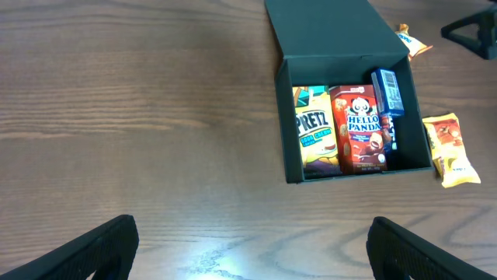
* **sideways alignment to the box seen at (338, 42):** right: 139 mm
* **TCP approach distance the box:** 353 mm
* **gripper-frame up/down to the box:** up: 36 mm
